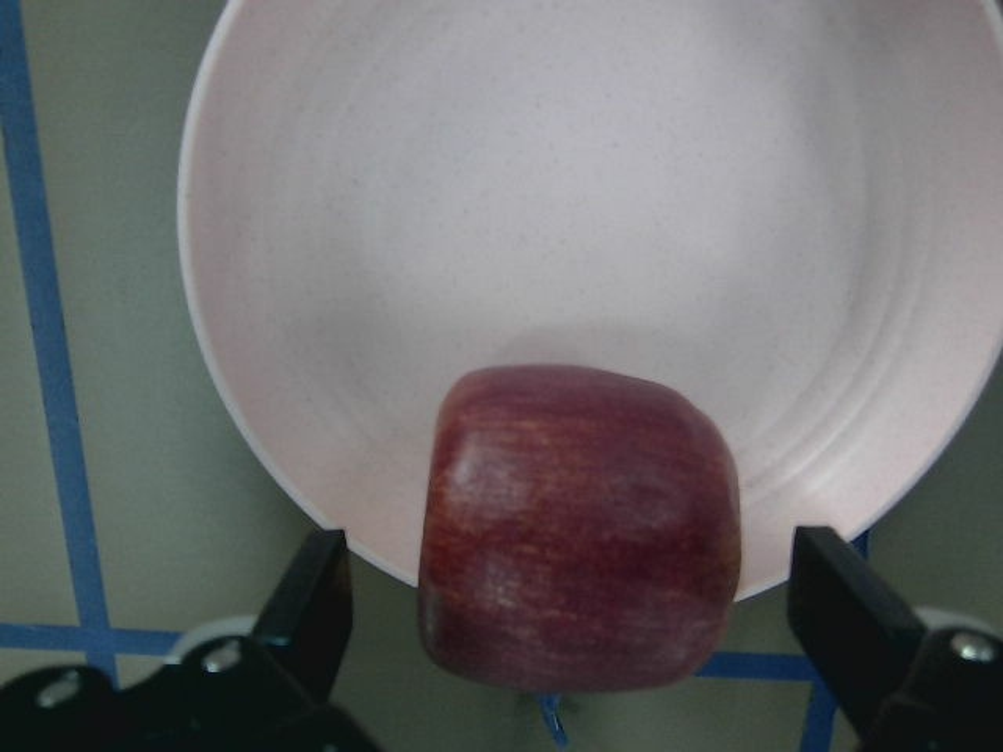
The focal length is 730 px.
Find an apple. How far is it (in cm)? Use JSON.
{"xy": [583, 541], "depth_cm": 13.7}
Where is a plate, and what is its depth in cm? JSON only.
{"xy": [726, 202], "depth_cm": 19.1}
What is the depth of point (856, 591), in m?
0.12
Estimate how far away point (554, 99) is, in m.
0.18
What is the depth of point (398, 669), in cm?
24.1
